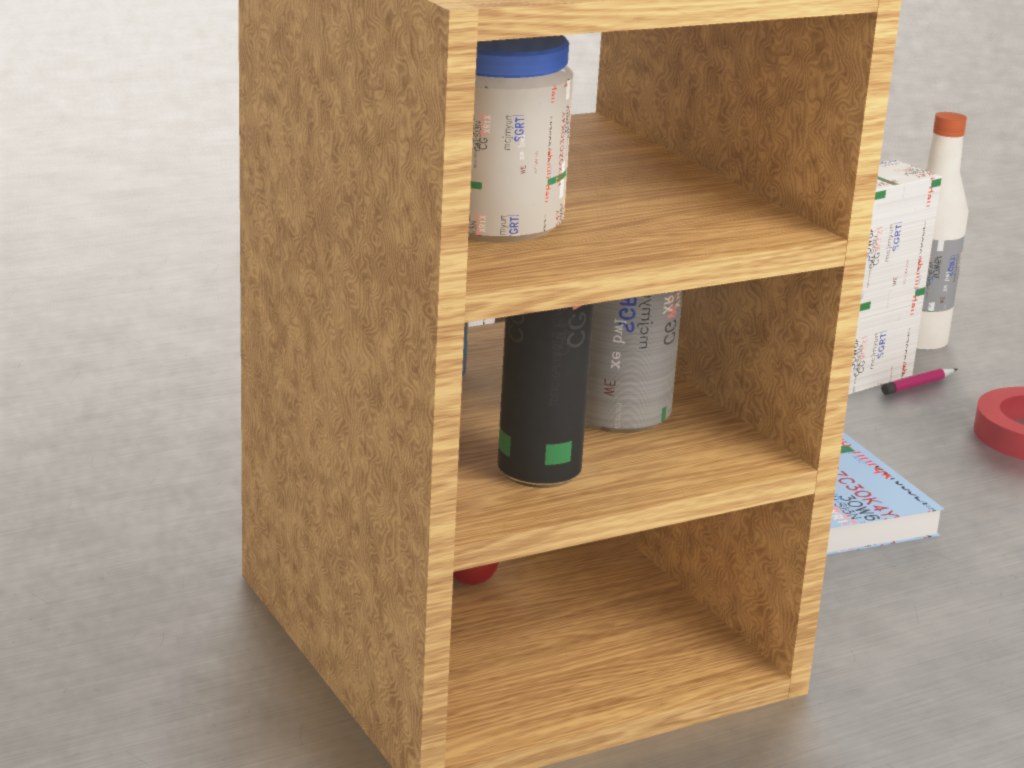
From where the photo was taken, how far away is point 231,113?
252.1 centimetres

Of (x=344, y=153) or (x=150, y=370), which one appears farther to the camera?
(x=150, y=370)

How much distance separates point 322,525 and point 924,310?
841 millimetres

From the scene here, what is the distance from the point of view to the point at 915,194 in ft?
5.608

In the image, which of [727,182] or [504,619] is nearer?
[727,182]

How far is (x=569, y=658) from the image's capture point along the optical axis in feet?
4.179

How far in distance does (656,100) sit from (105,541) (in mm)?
531

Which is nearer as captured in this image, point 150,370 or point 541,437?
point 541,437

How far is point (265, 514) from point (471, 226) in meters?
0.327

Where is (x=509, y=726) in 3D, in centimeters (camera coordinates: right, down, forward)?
(-0.2, 21.9, 119.5)

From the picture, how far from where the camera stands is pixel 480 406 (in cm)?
126.7

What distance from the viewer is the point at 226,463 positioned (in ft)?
5.102

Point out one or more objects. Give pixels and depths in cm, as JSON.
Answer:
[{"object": "pen", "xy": [915, 380], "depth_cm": 177.2}]

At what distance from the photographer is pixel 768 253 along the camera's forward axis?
111.4 cm

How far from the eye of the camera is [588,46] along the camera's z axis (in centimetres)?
298.1

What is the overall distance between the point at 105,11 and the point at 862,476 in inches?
74.46

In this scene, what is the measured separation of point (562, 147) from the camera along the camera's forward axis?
3.609ft

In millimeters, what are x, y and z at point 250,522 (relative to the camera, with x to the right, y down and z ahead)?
(-189, 100, 1351)
